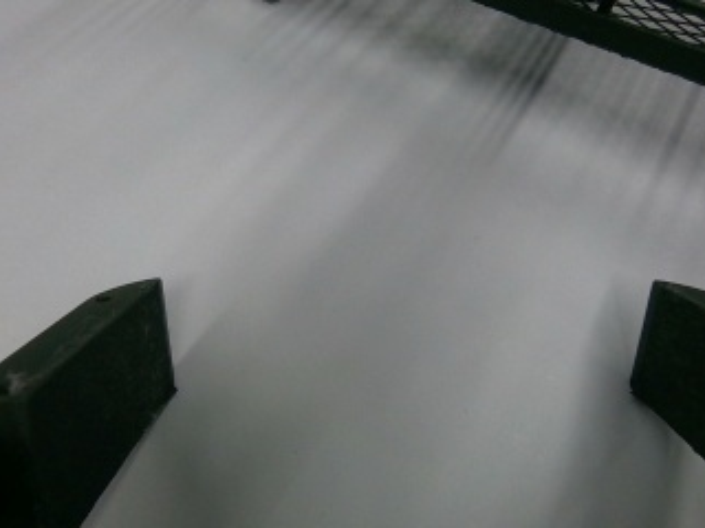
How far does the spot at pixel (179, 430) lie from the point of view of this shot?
~4.8 inches

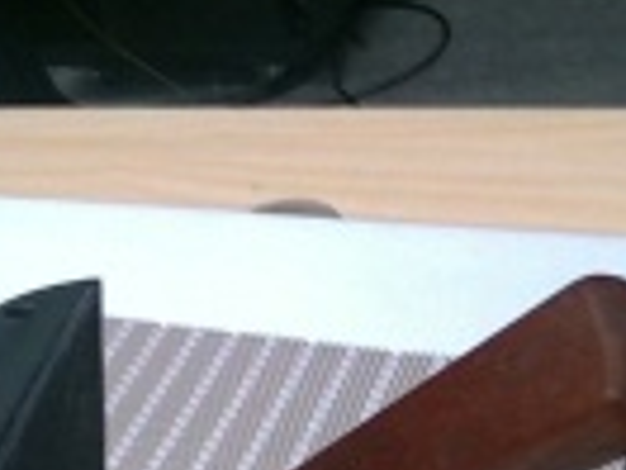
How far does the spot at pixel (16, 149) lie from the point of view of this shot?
~18.5 inches

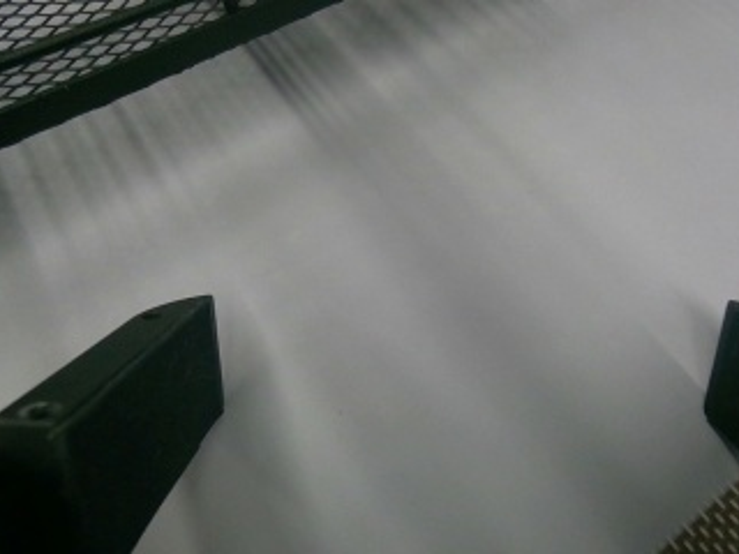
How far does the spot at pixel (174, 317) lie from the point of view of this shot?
~3.0 inches

